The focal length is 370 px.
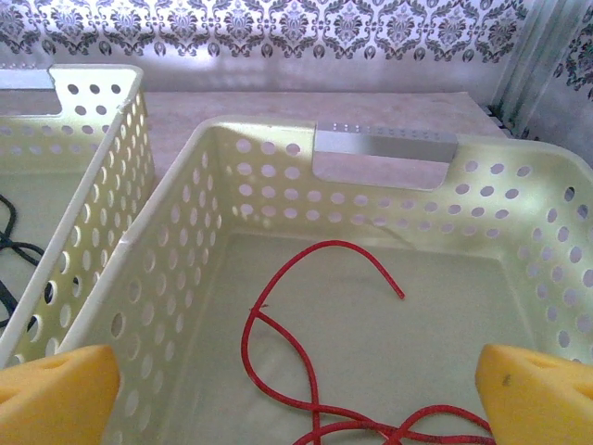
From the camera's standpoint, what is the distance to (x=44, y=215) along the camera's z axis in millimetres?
261

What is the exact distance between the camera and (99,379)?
0.086 metres

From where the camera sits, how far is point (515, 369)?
80 millimetres

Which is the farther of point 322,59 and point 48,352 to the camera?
point 322,59

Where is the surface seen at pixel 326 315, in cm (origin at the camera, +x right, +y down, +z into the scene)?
(1.7, 5.2, 21.1)

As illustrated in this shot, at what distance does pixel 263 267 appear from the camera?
0.769ft

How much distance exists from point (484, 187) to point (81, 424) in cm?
21.8

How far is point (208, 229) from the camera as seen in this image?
0.700ft

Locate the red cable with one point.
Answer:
[246, 338]

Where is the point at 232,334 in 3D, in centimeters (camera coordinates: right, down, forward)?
(-3.6, 5.9, 20.1)

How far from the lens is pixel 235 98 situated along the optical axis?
1.349 ft

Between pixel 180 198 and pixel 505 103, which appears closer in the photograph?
pixel 180 198

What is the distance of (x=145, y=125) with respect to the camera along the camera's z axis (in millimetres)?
264

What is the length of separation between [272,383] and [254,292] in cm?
5.7

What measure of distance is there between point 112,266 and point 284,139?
4.64 inches

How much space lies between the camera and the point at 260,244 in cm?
24.9

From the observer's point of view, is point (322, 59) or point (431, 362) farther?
point (322, 59)
